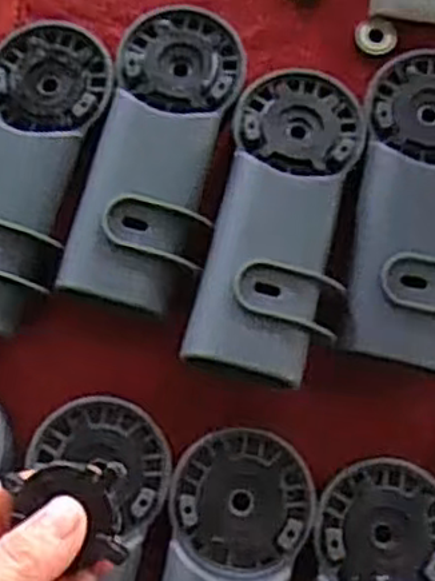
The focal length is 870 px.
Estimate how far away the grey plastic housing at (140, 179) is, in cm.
42.4
